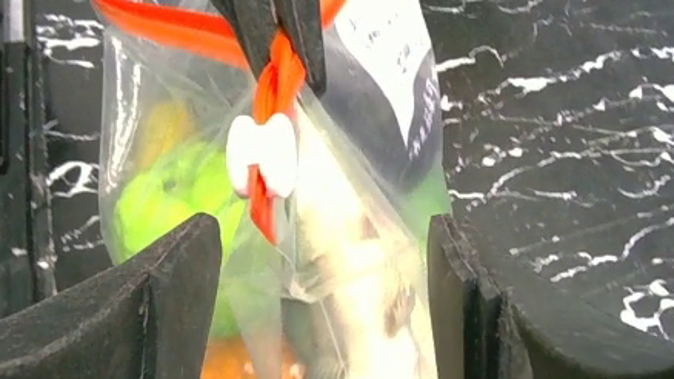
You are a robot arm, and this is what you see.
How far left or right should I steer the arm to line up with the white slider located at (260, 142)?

1.0cm left.

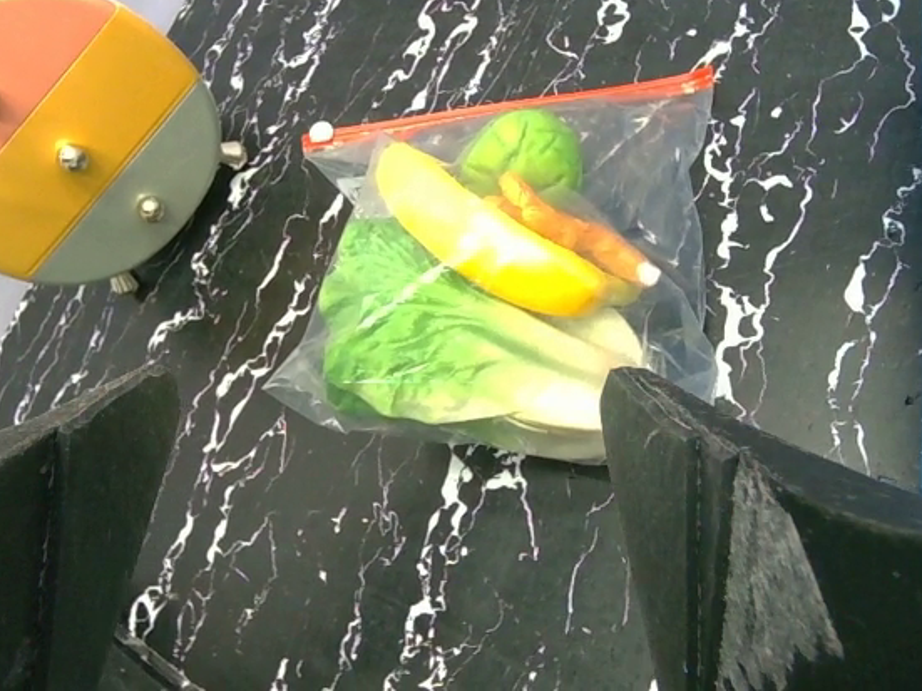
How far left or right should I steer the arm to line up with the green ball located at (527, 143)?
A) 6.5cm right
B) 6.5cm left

A

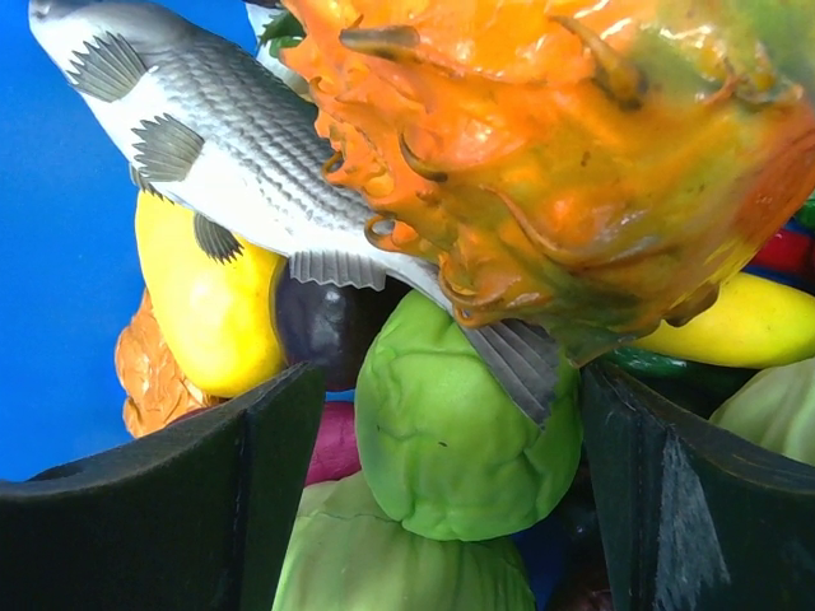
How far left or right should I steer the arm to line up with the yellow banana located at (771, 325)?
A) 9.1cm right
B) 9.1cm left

A

